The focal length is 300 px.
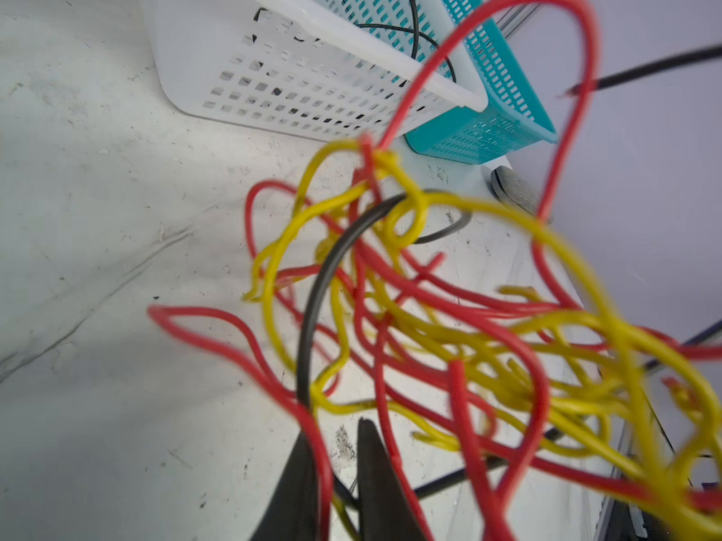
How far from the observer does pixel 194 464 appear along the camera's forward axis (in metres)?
0.13

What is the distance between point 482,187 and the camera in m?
0.49

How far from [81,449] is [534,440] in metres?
0.15

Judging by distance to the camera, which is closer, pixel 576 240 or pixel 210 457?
pixel 210 457

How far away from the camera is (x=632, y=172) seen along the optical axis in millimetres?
587

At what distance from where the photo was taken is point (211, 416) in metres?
0.14

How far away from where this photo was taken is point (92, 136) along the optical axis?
0.15m

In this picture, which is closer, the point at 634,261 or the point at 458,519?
the point at 458,519

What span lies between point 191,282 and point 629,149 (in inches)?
29.44

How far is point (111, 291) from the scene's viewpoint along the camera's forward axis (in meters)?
0.13

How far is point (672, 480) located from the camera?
0.07 m

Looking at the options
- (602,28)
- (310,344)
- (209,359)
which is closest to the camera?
(310,344)

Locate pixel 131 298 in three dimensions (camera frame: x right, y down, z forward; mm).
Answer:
(-107, 12, 135)

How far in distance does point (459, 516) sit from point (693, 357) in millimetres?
169

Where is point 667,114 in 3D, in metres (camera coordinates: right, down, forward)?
(0.516, -0.248, 0.552)

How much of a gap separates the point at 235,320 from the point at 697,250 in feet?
2.42

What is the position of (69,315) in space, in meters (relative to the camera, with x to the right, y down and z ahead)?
(-0.121, 0.017, 0.118)

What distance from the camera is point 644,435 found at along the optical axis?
0.262 ft

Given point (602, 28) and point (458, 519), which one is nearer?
point (458, 519)

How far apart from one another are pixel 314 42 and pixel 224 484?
0.20 metres

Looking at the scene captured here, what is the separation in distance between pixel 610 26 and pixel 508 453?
800mm

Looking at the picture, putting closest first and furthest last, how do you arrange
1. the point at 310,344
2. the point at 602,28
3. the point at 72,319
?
the point at 310,344 < the point at 72,319 < the point at 602,28

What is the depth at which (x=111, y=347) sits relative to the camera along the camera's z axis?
124 mm
